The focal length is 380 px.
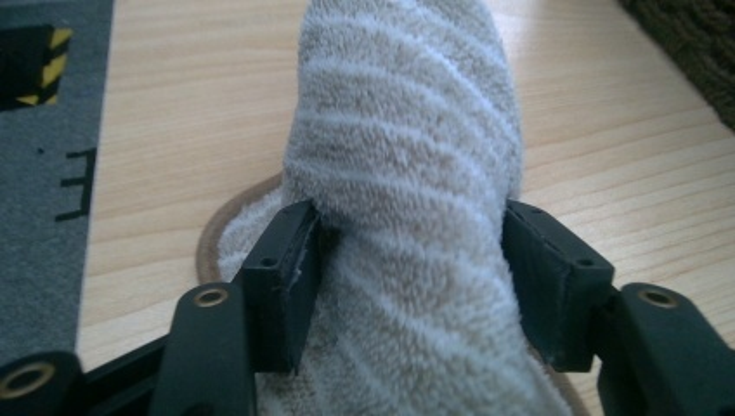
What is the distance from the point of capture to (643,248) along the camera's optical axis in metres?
0.157

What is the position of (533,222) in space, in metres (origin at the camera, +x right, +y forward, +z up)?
(0.040, 0.091, -0.003)

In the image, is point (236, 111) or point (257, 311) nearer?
point (257, 311)

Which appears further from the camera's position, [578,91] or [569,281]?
[578,91]

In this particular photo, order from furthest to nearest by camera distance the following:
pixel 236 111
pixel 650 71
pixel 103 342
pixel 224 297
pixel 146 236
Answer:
pixel 650 71
pixel 236 111
pixel 146 236
pixel 103 342
pixel 224 297

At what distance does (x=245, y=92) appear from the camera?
0.631 ft

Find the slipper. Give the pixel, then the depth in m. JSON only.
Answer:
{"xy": [408, 156], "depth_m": 0.087}

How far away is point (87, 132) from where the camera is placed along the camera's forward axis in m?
0.941

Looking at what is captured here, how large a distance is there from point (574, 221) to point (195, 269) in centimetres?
15.8

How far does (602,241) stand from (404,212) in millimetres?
117

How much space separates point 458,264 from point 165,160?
0.146m

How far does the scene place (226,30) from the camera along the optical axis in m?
0.218

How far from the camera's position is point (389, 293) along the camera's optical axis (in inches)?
3.29

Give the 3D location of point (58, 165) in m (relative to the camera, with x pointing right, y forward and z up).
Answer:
(-0.739, 0.889, 0.102)

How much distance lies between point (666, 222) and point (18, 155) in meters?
1.230

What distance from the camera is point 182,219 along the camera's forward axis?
155 millimetres

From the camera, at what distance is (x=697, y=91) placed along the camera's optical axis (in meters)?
0.207

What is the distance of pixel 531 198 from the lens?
0.546 feet
